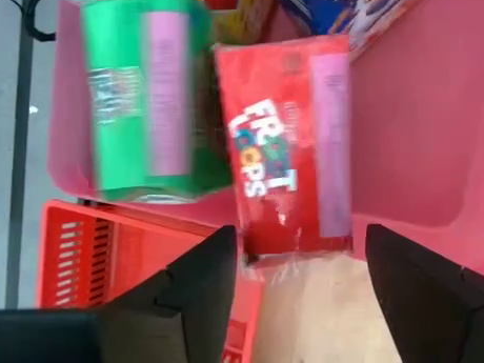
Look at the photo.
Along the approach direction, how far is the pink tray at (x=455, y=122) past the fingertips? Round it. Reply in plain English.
The pink tray at (x=455, y=122) lies ahead of the gripper tips, along the gripper axis, by 10 cm.
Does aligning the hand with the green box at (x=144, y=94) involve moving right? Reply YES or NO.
NO
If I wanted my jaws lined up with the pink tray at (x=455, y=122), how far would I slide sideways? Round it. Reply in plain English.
The side-to-side move that centers the gripper on the pink tray at (x=455, y=122) is 10 cm to the right.
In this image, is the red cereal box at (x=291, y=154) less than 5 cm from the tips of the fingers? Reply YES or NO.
YES
